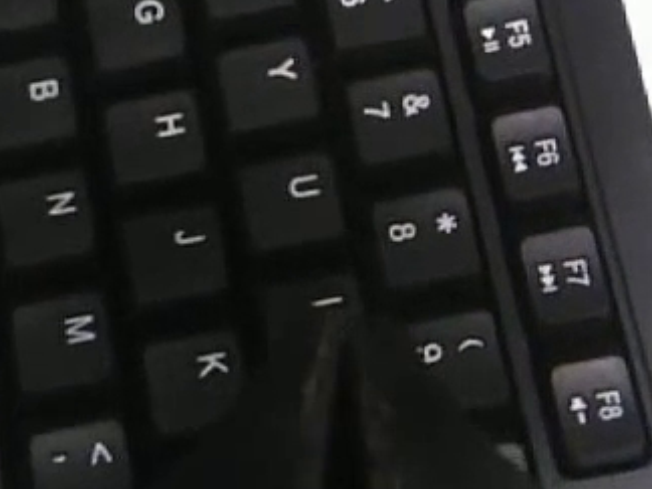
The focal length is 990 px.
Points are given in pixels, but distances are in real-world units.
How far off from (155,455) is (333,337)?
5.4cm

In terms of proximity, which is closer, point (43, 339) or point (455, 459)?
point (455, 459)

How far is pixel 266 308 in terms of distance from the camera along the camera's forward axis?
151 millimetres

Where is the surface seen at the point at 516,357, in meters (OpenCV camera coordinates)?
(0.028, 0.017, 0.150)

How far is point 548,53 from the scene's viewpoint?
0.495ft

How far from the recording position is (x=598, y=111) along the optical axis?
0.500 ft

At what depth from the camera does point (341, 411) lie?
0.331 ft

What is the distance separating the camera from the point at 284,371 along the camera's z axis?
10.0 cm

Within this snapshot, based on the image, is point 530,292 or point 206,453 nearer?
point 206,453

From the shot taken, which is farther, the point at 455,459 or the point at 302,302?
the point at 302,302

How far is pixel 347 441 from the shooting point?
4.07 inches

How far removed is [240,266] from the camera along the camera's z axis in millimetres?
153

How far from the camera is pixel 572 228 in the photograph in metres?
0.150

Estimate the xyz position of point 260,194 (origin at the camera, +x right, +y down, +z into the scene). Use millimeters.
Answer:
(-10, -8, 152)

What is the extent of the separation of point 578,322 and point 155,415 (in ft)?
0.211

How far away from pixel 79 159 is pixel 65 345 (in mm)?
29

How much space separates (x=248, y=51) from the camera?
15.4 centimetres

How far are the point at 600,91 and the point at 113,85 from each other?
0.077 m

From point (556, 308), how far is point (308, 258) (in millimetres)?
38

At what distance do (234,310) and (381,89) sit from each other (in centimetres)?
4.1

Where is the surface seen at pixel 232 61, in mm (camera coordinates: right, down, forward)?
(-15, -29, 154)
